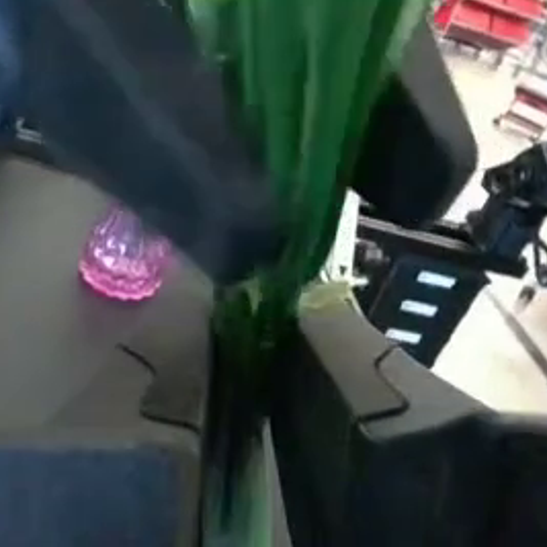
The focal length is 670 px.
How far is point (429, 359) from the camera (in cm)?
82.0
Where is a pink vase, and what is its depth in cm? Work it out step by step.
Position in the image: (121, 255)
Edge pixels: (89, 240), (163, 279)
Size in the image = sqrt((163 - 89)^2 + (279 - 240)^2) = 84 px
Real size ≈ 6.8 cm
Depth = focal length * real size / size in the image = 670 * 6.8 / 84 = 54.2 cm
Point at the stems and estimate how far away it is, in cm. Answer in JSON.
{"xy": [306, 117], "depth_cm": 7.1}
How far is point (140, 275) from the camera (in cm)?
52.7
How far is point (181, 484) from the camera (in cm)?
3.8
